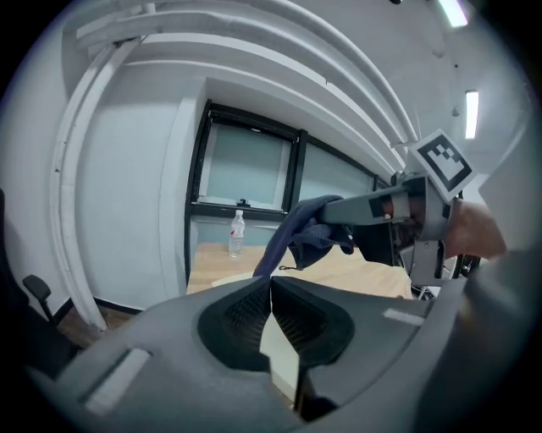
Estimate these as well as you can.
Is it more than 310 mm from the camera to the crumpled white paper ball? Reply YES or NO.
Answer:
Not in the image
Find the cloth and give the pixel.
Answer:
309,231
